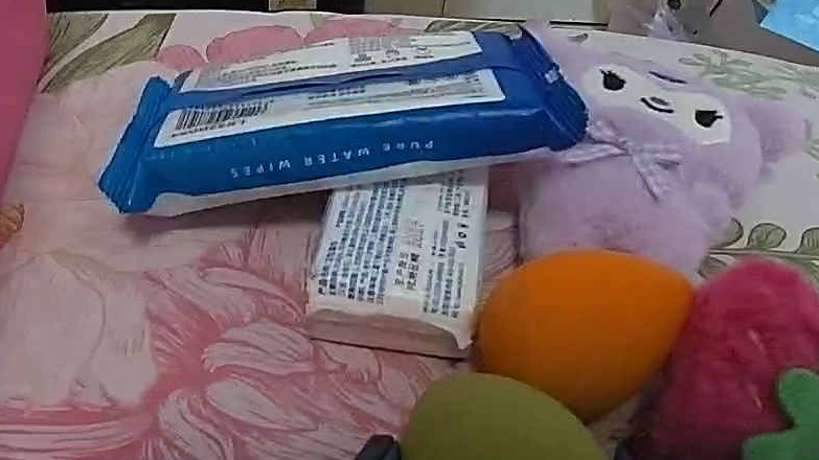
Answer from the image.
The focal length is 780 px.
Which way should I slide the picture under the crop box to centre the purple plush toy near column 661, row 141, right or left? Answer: Left
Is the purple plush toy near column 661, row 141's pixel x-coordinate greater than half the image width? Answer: Yes
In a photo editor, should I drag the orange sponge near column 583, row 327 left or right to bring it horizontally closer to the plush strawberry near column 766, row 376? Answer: Right
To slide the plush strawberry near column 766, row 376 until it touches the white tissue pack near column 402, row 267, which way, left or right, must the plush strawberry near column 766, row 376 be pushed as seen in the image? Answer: Left
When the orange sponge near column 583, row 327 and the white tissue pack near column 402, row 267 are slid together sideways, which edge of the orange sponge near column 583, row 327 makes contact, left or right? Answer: Left
